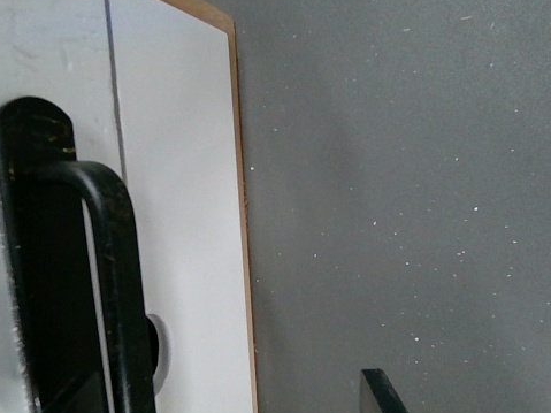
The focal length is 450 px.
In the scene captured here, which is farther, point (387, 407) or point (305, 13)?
point (305, 13)

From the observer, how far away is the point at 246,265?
294 millimetres

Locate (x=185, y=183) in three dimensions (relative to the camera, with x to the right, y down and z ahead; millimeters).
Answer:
(-46, -11, 227)

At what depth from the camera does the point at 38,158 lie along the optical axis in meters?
0.141

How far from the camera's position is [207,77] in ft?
0.825

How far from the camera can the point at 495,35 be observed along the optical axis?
0.230 metres

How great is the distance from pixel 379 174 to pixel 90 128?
0.524 feet

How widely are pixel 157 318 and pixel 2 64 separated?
0.379 feet

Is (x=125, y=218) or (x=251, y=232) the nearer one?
(x=125, y=218)

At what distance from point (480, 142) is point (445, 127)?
0.019 metres

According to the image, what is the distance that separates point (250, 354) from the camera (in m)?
0.297

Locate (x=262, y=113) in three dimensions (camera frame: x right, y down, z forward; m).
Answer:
(-0.008, -0.058, 0.283)

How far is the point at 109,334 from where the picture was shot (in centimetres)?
13.3

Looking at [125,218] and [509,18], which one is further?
[509,18]

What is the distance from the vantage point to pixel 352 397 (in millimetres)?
281

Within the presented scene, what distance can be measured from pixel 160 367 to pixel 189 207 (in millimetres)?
80

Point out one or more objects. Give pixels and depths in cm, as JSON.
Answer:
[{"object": "handle", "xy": [123, 330], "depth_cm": 13.4}]

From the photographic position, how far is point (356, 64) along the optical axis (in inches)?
10.16
